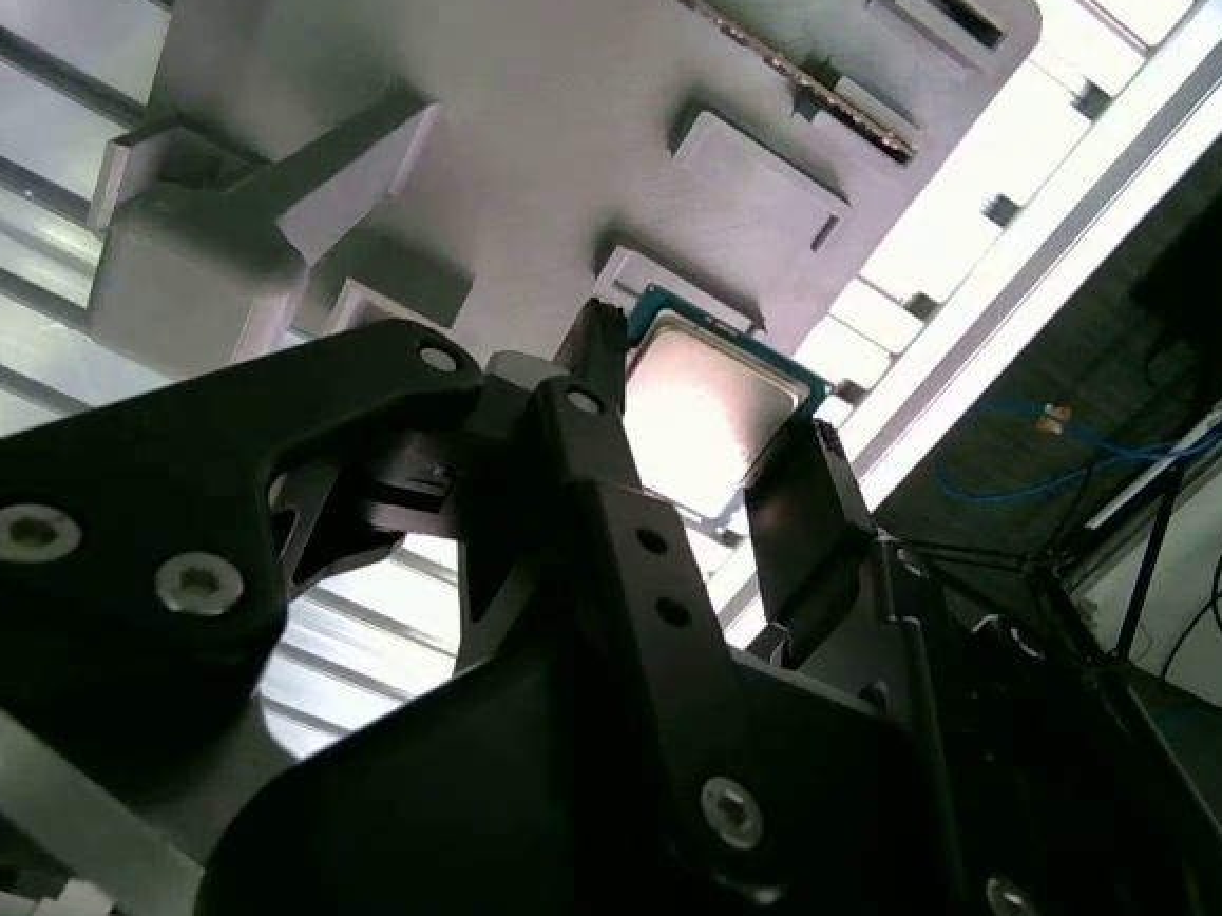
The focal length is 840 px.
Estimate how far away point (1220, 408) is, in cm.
100.2
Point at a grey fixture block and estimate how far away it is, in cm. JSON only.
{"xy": [790, 199], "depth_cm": 25.9}
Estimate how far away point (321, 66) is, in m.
0.246
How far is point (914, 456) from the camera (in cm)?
32.5
